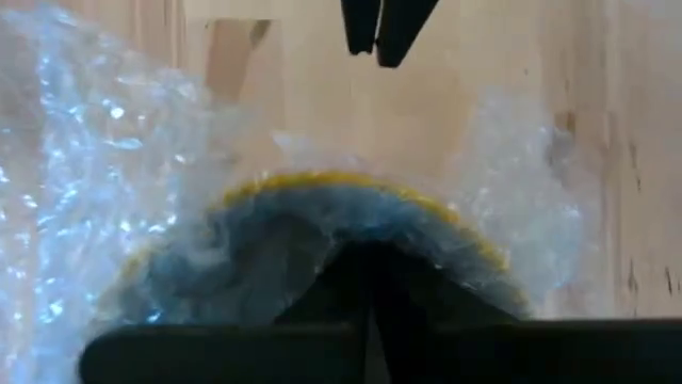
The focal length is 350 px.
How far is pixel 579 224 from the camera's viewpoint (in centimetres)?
15.6

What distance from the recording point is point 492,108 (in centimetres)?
15.0

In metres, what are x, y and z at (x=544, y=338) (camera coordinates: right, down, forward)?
(0.020, 0.014, 0.034)

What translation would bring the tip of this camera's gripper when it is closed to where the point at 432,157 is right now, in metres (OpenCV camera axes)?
(0.029, -0.034, 0.040)

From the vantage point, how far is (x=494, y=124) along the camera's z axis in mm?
151

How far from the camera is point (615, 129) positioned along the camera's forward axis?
0.511ft

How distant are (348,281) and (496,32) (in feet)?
0.45

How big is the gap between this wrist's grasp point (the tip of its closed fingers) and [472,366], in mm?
66

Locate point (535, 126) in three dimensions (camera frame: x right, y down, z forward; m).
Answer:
(0.087, -0.030, 0.153)

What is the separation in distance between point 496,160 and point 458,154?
1.7cm

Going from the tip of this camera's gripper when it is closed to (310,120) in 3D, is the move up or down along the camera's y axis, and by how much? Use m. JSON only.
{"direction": "up", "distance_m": 0.049}

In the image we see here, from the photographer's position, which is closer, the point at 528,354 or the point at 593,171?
the point at 528,354

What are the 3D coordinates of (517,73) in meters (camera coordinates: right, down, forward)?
(0.079, -0.054, 0.153)

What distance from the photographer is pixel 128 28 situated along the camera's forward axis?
0.438ft

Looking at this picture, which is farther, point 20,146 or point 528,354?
point 20,146

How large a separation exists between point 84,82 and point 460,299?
152mm

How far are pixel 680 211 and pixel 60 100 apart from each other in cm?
26.7

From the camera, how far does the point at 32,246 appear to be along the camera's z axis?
5.17 inches

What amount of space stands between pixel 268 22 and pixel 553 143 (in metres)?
0.14

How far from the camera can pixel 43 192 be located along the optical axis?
0.13 metres

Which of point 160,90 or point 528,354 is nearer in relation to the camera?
point 528,354

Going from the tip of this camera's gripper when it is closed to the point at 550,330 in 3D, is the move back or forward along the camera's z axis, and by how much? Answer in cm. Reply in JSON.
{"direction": "back", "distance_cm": 7.5}

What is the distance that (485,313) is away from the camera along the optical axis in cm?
6.0

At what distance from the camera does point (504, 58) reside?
15.2 centimetres
